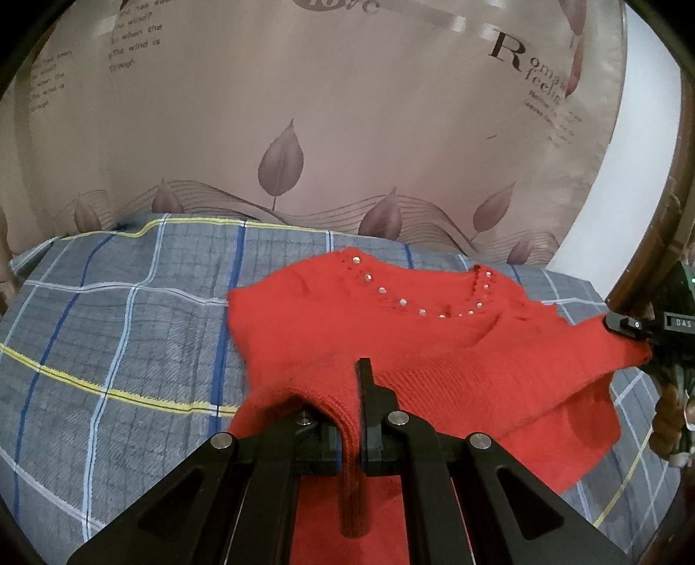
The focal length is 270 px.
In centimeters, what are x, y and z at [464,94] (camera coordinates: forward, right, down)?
(21.3, 12.7, -21.7)

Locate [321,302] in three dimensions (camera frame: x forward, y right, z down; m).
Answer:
(0.243, -0.024, 0.009)

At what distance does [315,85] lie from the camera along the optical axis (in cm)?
21.1

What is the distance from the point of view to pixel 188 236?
0.263 m

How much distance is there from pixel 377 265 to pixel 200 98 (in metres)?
0.274

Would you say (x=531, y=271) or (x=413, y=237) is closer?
(x=413, y=237)

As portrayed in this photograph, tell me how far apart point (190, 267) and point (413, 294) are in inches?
9.61

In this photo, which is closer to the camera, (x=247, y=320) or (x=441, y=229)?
(x=247, y=320)

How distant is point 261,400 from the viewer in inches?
4.01

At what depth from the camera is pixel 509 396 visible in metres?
0.150

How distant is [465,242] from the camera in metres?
0.374

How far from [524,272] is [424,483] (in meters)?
0.463

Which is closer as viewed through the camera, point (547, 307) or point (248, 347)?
point (248, 347)

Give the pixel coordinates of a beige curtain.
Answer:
(326,122)

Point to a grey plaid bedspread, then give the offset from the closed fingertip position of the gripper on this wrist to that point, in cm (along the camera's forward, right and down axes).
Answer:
[122,338], offset (4.0, -19.6, 0.5)

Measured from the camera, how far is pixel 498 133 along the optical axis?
0.241m

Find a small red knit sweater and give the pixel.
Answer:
(434,347)

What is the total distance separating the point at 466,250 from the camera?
387mm

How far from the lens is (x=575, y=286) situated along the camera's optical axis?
0.441m

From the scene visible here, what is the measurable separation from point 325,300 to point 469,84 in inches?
11.13
